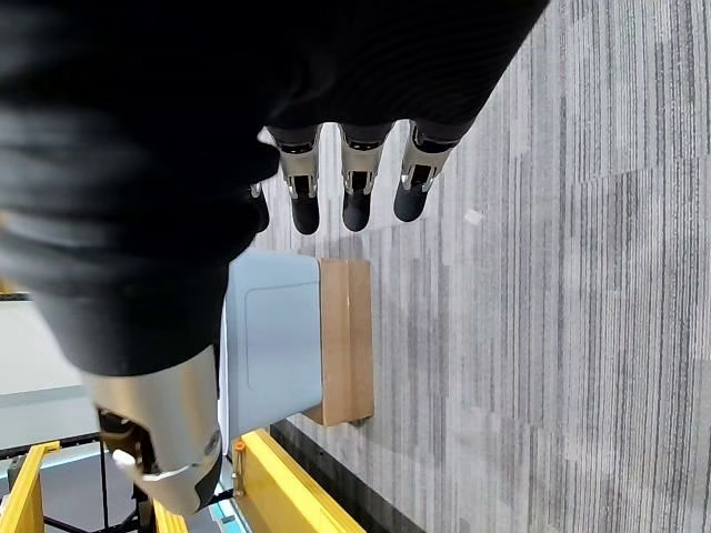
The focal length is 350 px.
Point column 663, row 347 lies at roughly 50 centimetres from the camera.
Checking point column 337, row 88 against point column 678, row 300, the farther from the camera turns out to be point column 678, row 300.
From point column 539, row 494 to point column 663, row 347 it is 34 centimetres.
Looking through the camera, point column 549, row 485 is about 63 centimetres away.
